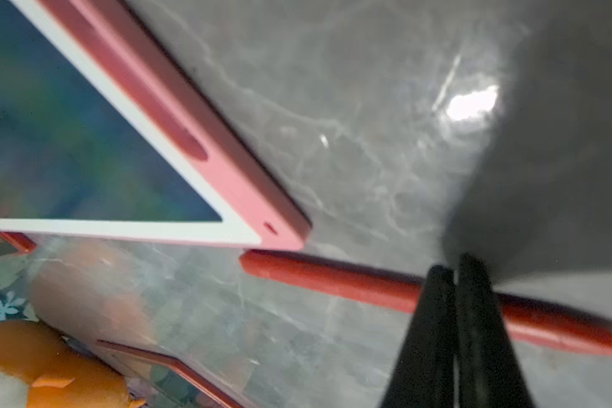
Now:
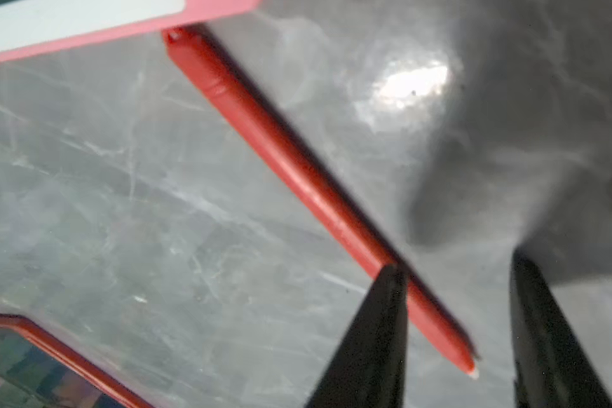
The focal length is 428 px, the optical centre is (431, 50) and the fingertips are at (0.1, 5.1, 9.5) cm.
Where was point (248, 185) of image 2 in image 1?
[315, 314]
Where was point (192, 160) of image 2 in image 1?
[278, 297]
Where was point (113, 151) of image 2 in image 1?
[228, 283]
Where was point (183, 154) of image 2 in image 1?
[272, 292]
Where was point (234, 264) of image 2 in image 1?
[315, 354]
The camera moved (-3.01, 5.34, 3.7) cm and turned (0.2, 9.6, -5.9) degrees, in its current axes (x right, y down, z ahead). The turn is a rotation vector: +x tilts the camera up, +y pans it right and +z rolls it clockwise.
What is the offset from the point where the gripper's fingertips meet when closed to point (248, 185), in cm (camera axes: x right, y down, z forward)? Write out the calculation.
Match in image 1: (315, 314)
Lens distortion: small, but non-square pixels can throw off triangulation
Depth by eye ≈ 11.4 cm
Right of the camera ≈ -4.9 cm
Down from the camera ≈ 3.4 cm
From the fingertips = (right, down, depth) - fingertips = (-4.9, 3.4, 11.4) - (0.1, 5.1, 9.5) = (-5.0, -1.7, 1.9) cm
Between the fingers? no
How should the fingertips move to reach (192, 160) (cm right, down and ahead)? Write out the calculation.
Match in image 1: (278, 297)
Lens distortion: small, but non-square pixels can throw off triangulation
Depth by eye ≈ 11.4 cm
Right of the camera ≈ -6.4 cm
Down from the camera ≈ 2.7 cm
From the fingertips = (right, down, depth) - fingertips = (-6.4, 2.7, 11.4) - (0.1, 5.1, 9.5) = (-6.5, -2.4, 1.9) cm
Between the fingers? no
